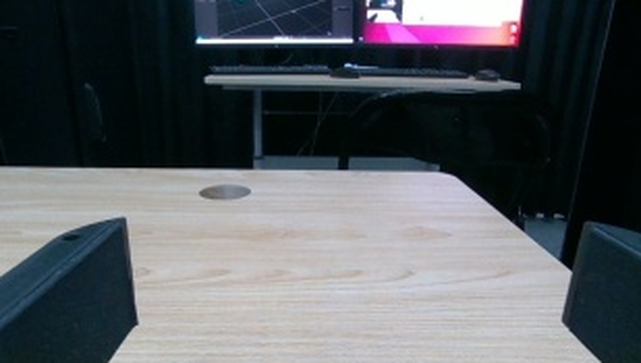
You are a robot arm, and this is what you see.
[request] Say the depth of the surface at (x=287, y=119).
1. 2.03 meters 2. 2.86 meters
[reply] 1.
[request] Say which is more distant from the camera: the surface at (x=196, y=86) or the surface at (x=216, y=249).
1. the surface at (x=196, y=86) 2. the surface at (x=216, y=249)
[reply] 1.
[request] The surface at (x=239, y=160) or the surface at (x=301, y=15), farther from camera?
1. the surface at (x=239, y=160) 2. the surface at (x=301, y=15)
[reply] 1.
